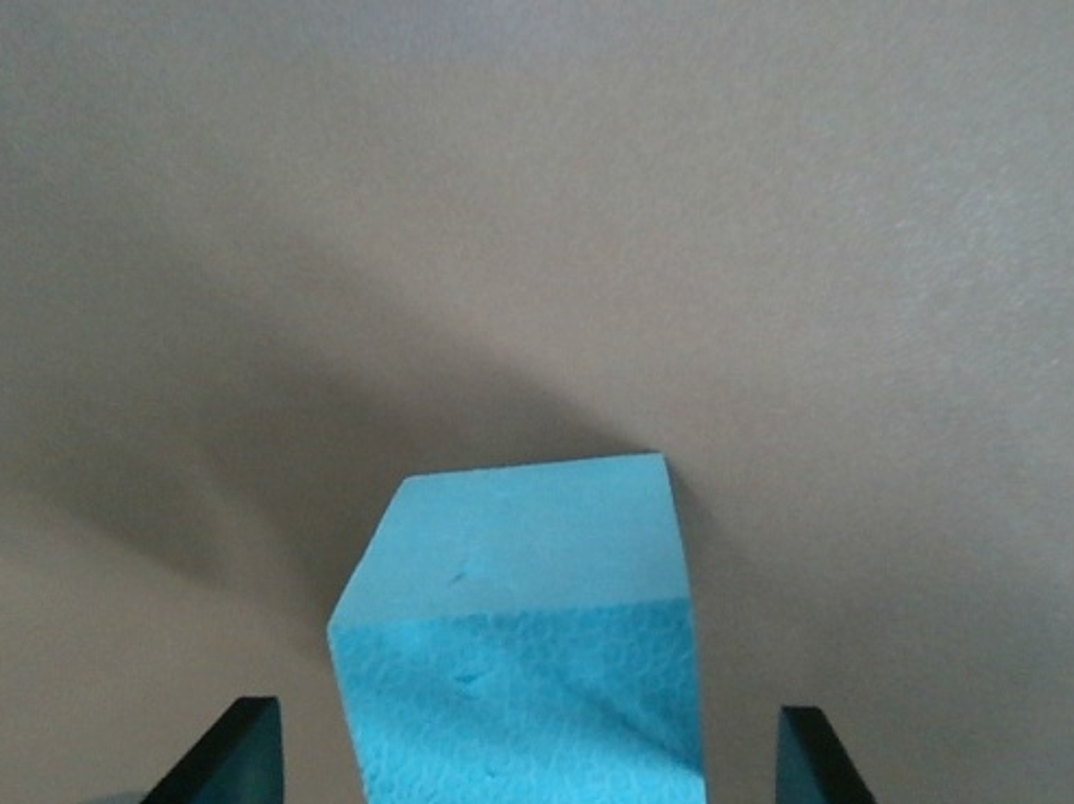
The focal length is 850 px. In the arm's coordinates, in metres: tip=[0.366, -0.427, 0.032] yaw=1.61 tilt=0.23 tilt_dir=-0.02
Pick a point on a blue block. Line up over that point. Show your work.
Blue block: at (530, 700)
Going straight down, the gripper lands at: (531, 747)
Error right in the image ≈ 0.003 m
Error up in the image ≈ 0.026 m
Image right, in the arm's axes = (cos(yaw), sin(yaw)) = (cos(1.61), sin(1.61)) = (-0.039, 0.999)
Image up, in the arm's axes = (-sin(yaw), cos(yaw)) = (-0.999, -0.039)
Move = error right · image right + error up · image up = 0.003 · (-0.039, 0.999) + 0.026 · (-0.999, -0.039) = (-0.026, 0.002) m
Target = tip + move = (0.366, -0.427) + (-0.026, 0.002) = (0.340, -0.425) m
Distance to move = √((-0.026)² + 0.002²) = 0.026 m
Lined up before moving (within 0.02 m)? 0.026 ≥ 0.02, so no
